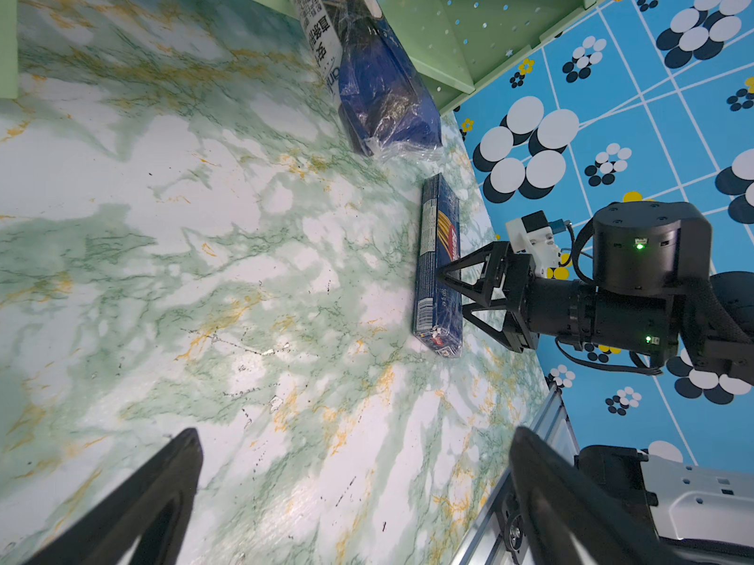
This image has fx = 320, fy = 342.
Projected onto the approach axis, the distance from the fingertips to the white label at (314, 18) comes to 0.16 m.
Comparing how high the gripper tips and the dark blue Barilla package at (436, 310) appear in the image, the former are lower.
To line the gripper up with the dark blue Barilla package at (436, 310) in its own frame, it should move 0.11 m to the right and 0.13 m down.
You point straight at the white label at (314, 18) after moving 0.02 m to the left and 0.12 m up.
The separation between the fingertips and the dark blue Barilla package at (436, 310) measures 0.31 m.
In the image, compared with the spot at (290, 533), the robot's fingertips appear higher.
